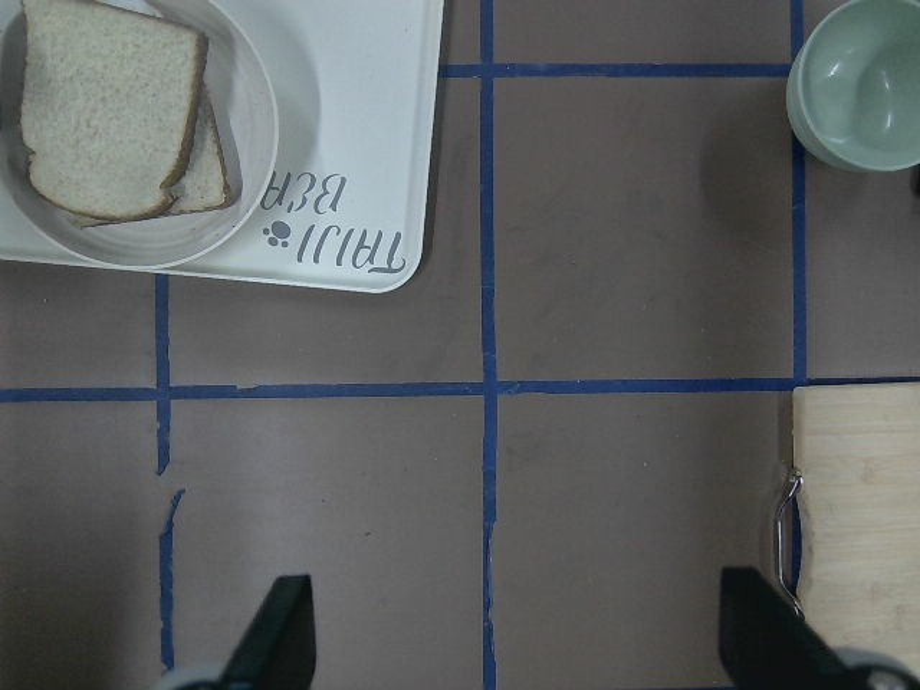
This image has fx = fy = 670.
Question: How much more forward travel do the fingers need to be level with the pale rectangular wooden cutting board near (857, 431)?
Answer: 33.2 centimeters

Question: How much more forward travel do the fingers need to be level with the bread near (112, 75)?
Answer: 30.8 centimeters

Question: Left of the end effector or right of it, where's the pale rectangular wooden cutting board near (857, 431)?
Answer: right

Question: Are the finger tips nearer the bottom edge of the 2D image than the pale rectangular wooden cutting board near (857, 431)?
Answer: yes

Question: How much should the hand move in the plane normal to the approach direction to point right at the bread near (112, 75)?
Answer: 24.7 centimeters to the left, then 20.5 centimeters up

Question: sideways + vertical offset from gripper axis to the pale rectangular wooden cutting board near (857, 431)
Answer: 27.9 centimeters to the right, then 4.4 centimeters down

